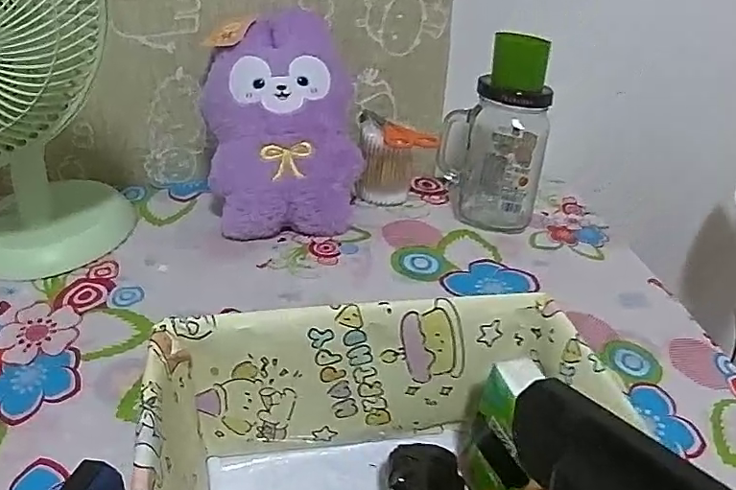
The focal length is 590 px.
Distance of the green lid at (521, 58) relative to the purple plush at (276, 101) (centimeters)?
21.9 cm
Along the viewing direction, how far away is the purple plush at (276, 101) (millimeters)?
493 mm
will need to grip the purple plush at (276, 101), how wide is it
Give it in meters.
0.125 m
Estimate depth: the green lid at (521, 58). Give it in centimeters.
47.5 cm
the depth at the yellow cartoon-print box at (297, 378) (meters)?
0.278 m
